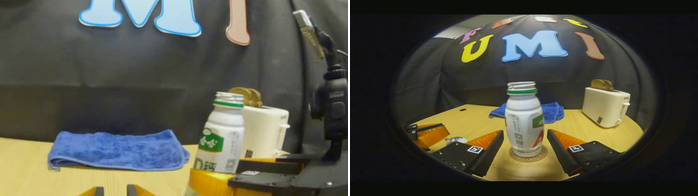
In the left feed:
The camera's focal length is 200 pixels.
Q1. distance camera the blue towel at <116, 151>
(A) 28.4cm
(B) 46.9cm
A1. B

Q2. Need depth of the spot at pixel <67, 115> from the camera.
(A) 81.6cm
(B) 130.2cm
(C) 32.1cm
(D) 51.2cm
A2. D

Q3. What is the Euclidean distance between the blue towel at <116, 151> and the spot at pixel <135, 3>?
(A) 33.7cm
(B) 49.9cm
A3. B

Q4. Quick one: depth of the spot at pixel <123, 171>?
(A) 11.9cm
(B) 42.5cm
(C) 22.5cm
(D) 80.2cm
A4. B

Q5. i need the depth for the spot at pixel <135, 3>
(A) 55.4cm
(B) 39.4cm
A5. A

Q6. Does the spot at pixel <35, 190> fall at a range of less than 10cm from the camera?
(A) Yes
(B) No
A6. B

